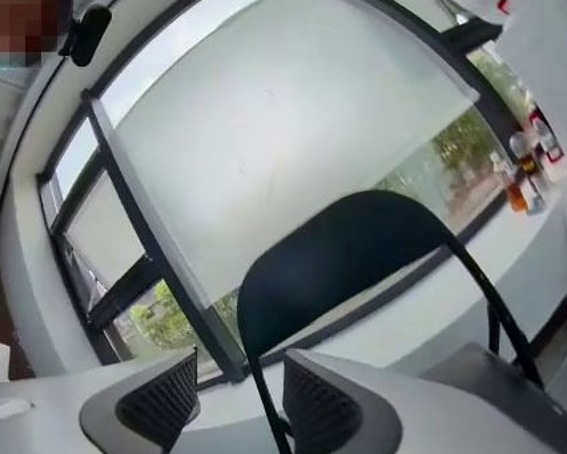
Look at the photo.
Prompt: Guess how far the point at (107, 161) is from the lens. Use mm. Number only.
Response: 832

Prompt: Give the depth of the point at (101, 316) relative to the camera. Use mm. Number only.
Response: 819

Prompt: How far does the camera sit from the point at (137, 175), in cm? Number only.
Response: 90.3

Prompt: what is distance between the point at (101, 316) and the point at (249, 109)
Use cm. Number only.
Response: 138.4

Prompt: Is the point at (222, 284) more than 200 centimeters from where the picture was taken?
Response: no

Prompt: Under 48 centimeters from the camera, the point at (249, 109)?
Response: no

